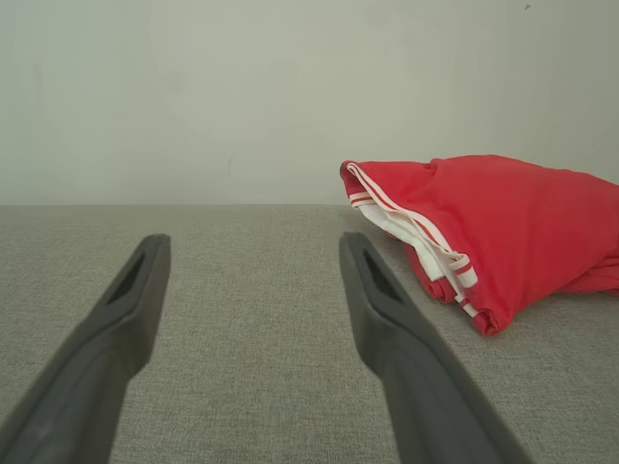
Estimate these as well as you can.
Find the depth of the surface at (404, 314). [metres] It's roughly 0.08 meters from the lens.
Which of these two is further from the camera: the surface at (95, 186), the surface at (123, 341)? the surface at (95, 186)
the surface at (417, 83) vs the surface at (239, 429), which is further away Probably the surface at (417, 83).
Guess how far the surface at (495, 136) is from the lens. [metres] The surface at (495, 136) sits about 0.58 meters away.
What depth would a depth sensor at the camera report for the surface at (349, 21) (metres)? Maybe 0.51 meters.
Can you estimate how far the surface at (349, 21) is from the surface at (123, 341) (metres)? Approximately 0.52 meters.
